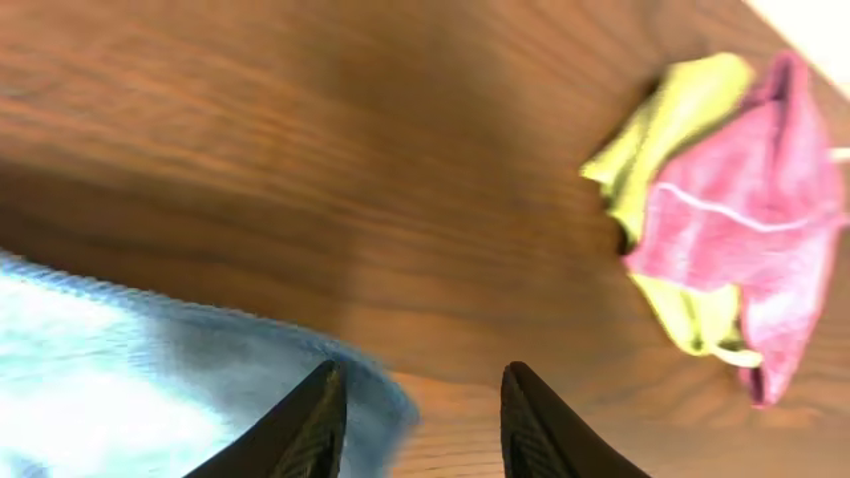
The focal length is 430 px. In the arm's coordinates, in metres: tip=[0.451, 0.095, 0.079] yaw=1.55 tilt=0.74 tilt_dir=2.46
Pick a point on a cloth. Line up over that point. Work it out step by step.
Cloth: at (142, 373)
Where the gripper would land: (318, 352)
Offset right in the image ~ -0.058 m
Offset up in the image ~ -0.004 m
Image right, in the arm's axes = (cos(yaw), sin(yaw)) = (cos(1.55), sin(1.55)) = (0.021, 1.000)
Image up, in the arm's axes = (-sin(yaw), cos(yaw)) = (-1.000, 0.021)
Move = offset right * image right + offset up * image up = -0.058 * (0.021, 1.000) + (-0.004) * (-1.000, 0.021) = (0.003, -0.058) m
Target = tip + move = (0.451, 0.095) + (0.003, -0.058) = (0.454, 0.037) m
Distance to move = sqrt(0.003**2 + (-0.058)**2) = 0.058 m
Lined up before moving (within 0.02 m)? 0.058 >= 0.02, so no
